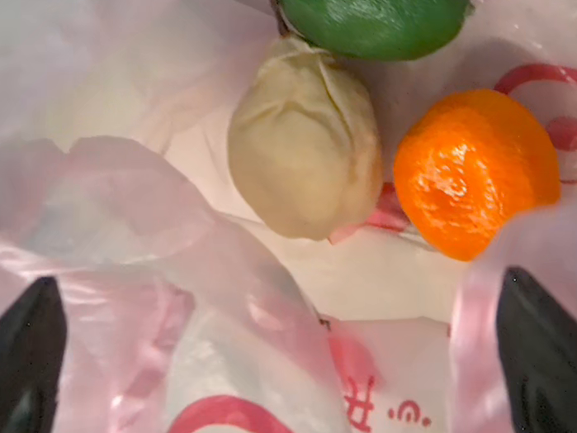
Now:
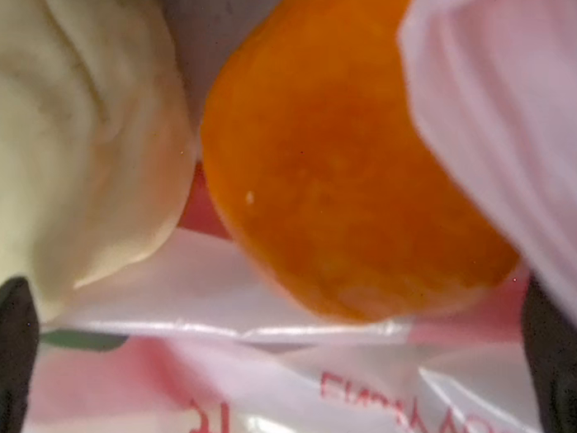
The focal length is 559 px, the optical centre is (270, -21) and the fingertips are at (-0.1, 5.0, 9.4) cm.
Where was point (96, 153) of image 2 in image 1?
[349, 165]
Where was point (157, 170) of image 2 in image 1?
[370, 180]
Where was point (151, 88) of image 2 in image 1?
[371, 139]
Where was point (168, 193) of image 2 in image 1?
[373, 192]
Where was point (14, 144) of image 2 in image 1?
[320, 151]
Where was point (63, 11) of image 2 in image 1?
[335, 94]
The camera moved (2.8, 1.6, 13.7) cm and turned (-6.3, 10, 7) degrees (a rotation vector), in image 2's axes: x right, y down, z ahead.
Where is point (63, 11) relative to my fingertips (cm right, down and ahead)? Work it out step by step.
In image 1: (335, 94)
Lens distortion: small
Corrected for the turn = (335, 94) rotated by (6.3, -10, -7) degrees = (247, 28)
Disparity in x = 247 − 63 = 184 px
Pixels from centre = 247 − 270 = -23 px
Depth = (focal length × move right − pixels from centre × move ahead) ÷ disparity = (559 × 2.8 − (-23) × 13.7) ÷ 184 = (1565.2 − (-315.1)) ÷ 184 = 1880.3 ÷ 184 = 10.2 cm
Right of the camera = (x − centre x) × depth ÷ focal length = (63 − 270) × 10.2 ÷ 559 = -3.8 cm
Down from the camera = (y − centre y) × depth ÷ focal length = (11 − (-21)) × 10.2 ÷ 559 = 0.6 cm
Offset = (right, down, depth) − fingertips = (-3.8, 0.6, 10.2) − (-0.1, 5.0, 9.4) = (-3.7, -4.4, 0.8) cm
Between the fingers? no
